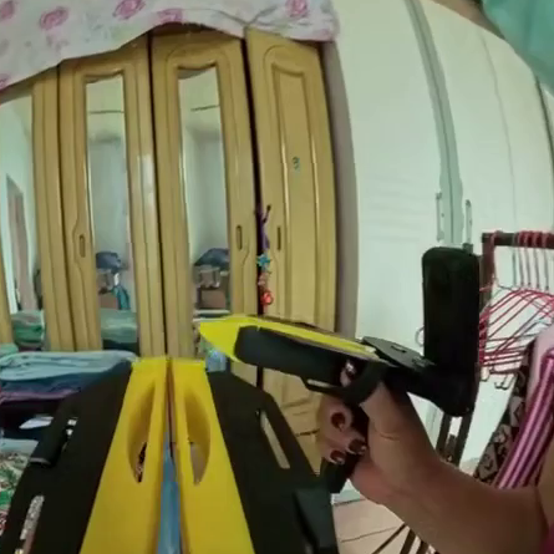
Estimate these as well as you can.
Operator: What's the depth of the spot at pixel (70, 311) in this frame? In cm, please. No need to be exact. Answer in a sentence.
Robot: Looking through the camera, the spot at pixel (70, 311) is about 171cm away.
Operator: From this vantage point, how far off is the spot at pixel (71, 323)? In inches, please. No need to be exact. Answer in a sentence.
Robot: The camera is separated from the spot at pixel (71, 323) by 67in.
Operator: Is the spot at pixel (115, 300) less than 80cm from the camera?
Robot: No
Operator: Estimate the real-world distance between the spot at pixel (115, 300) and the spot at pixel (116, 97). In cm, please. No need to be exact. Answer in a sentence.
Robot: The 3D distance between the spot at pixel (115, 300) and the spot at pixel (116, 97) comes to 120cm.
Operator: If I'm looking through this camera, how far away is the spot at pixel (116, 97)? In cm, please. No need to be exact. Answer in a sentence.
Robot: The spot at pixel (116, 97) lies at roughly 180cm from the camera.
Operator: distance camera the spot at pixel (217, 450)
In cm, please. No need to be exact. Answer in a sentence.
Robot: From where the picture was taken, the spot at pixel (217, 450) is about 8cm away.
